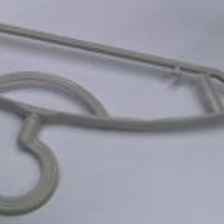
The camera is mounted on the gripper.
**Which of these two is further from the camera: the point at (x=20, y=195), the point at (x=143, y=90)?
a) the point at (x=20, y=195) b) the point at (x=143, y=90)**
b) the point at (x=143, y=90)

**Estimate the camera's range to the point at (x=112, y=133).
a) 46.3 centimetres b) 20.3 centimetres c) 30.6 centimetres**
c) 30.6 centimetres

**Looking at this photo, would you say the point at (x=37, y=52) is nearer to the camera than the point at (x=62, y=155)?
a) Yes b) No**
b) No

**Depth-wise, which is further back, the point at (x=223, y=50) or the point at (x=219, y=218)?
a) the point at (x=219, y=218) b) the point at (x=223, y=50)**
b) the point at (x=223, y=50)

**Tell me the distance between the point at (x=20, y=195) and the point at (x=37, y=52).
a) 29.1 centimetres b) 51.0 centimetres c) 16.5 centimetres**
c) 16.5 centimetres

